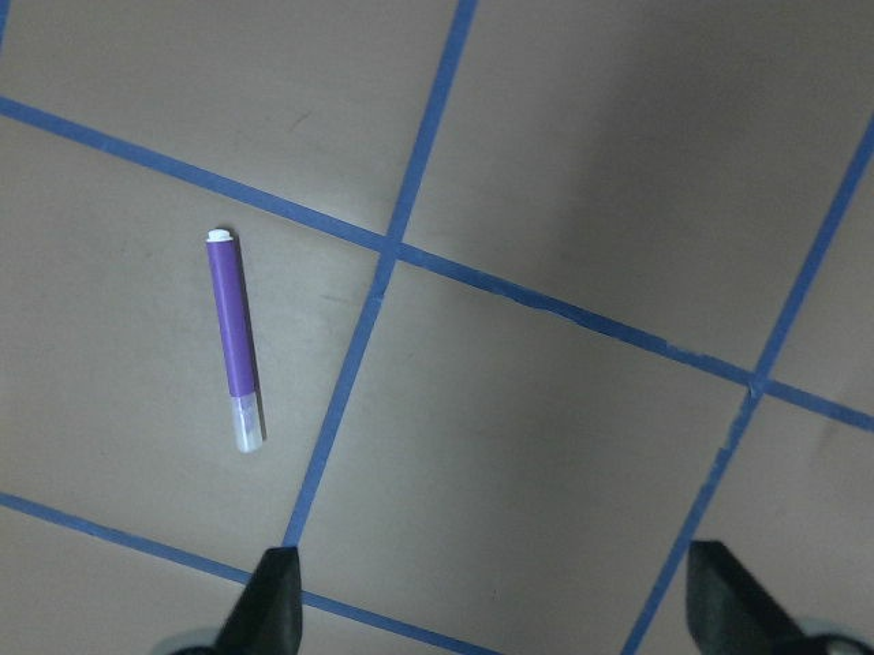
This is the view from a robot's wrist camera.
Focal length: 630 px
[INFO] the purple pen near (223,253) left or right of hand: left
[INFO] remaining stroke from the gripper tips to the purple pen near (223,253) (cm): 20.9
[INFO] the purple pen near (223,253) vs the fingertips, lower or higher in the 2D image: higher
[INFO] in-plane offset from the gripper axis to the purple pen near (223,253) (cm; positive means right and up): [-13.8, 7.8]
